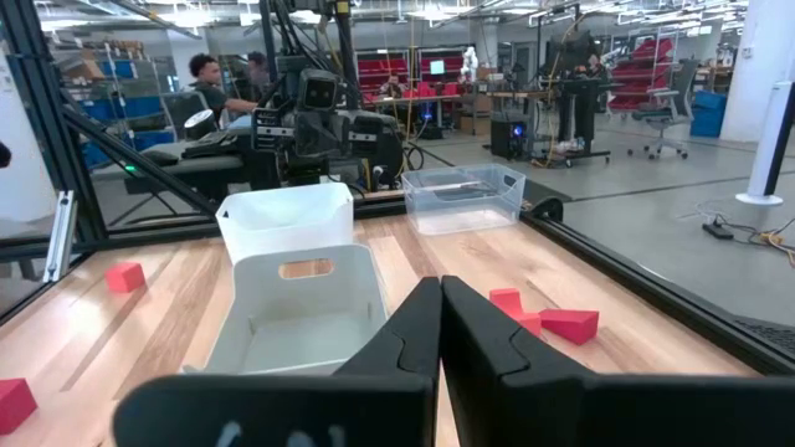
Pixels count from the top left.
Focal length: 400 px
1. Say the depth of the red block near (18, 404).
about 32.0 cm
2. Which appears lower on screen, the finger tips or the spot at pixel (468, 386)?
the spot at pixel (468, 386)
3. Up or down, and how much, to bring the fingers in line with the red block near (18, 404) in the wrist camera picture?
down by 19.1 cm
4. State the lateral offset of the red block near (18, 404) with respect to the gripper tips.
left by 32.0 cm
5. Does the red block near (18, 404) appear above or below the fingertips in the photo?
below
